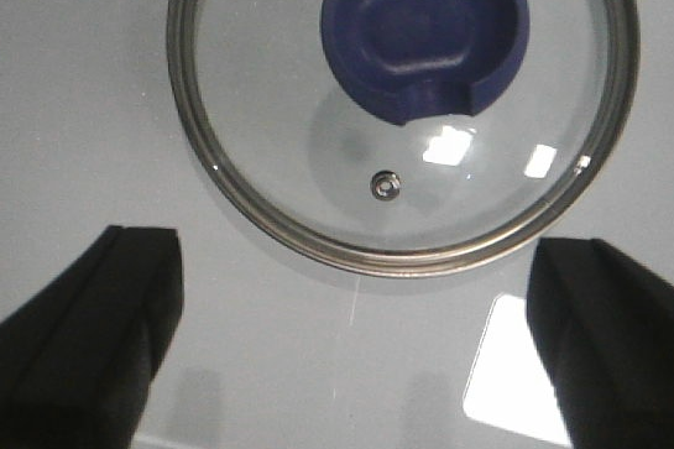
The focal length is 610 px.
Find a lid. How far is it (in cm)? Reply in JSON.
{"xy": [403, 40], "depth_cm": 18.4}
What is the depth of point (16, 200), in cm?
22.8
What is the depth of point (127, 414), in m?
0.084
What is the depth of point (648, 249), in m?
0.238
